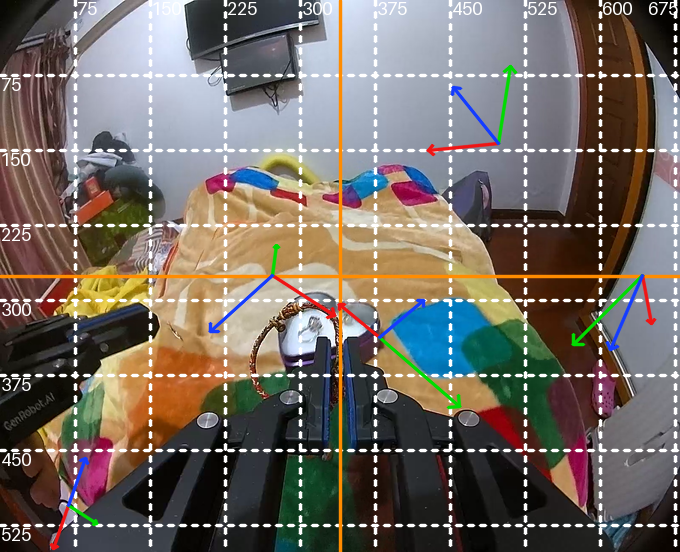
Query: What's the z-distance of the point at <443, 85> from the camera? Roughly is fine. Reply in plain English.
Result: I'd estimate 42 inches.
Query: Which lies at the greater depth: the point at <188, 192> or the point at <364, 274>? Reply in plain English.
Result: The point at <188, 192>, I'd say.
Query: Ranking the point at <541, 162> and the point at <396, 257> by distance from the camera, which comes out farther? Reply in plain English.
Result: It would be the point at <541, 162>.
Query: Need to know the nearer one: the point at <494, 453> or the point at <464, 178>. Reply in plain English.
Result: Pretty sure it's the point at <494, 453>.
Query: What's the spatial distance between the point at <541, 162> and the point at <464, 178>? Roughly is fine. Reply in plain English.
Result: I'd say 29 inches.
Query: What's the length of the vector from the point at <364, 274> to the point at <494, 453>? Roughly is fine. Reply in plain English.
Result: About 12 inches, straight-line.
